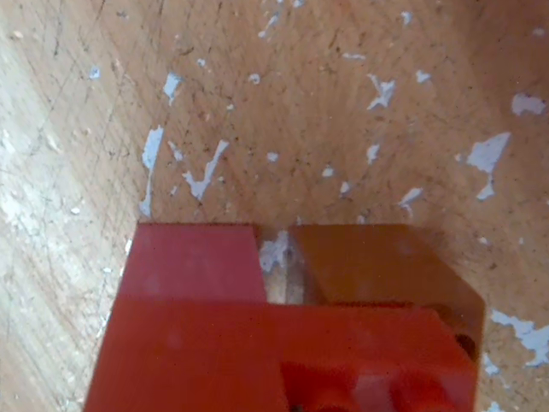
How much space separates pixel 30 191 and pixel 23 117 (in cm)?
1.9

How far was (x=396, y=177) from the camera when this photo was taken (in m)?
0.160

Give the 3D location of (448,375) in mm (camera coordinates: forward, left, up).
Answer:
(106, -26, -25)

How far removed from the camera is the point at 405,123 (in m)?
0.156

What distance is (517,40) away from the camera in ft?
0.507

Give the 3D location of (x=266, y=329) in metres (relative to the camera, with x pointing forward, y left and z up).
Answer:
(0.110, 0.003, -0.020)

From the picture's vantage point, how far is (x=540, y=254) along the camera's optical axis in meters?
0.174

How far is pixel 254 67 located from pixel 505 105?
0.063 meters

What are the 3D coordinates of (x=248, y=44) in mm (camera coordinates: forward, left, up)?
(142, 7, 38)

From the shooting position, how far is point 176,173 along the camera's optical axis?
149mm

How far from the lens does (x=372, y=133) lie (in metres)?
0.155

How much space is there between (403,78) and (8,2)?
10.0cm

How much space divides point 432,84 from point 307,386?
8.3 centimetres

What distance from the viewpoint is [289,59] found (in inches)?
5.73

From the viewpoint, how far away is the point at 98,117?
0.461ft

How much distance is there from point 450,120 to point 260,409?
0.095 meters

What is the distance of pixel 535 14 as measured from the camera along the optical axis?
0.153 metres
